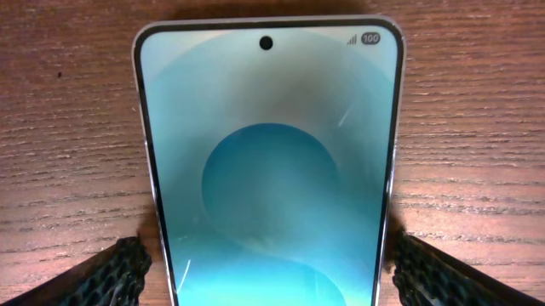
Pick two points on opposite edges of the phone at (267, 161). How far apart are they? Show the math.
Real size ≈ 7.4 cm
Edge pixels: (148, 161), (392, 161)
Apparent size = 392 − 148 = 244 px
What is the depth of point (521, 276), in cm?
10.2
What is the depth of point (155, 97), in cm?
7.7
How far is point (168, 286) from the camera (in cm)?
10.3
